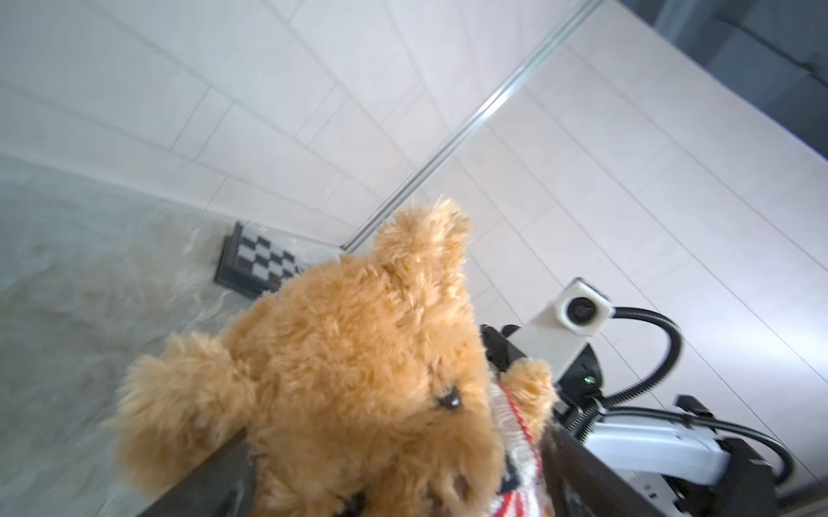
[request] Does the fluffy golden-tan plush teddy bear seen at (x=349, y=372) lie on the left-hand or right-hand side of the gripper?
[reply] left
